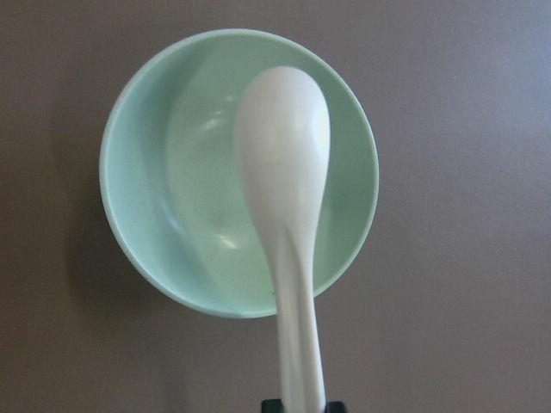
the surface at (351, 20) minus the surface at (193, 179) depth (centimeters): 4.1
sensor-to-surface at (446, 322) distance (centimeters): 29.6
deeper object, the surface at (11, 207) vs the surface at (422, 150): surface at (422, 150)
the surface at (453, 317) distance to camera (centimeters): 29.8
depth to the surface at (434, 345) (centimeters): 29.2
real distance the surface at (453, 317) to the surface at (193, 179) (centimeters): 21.6
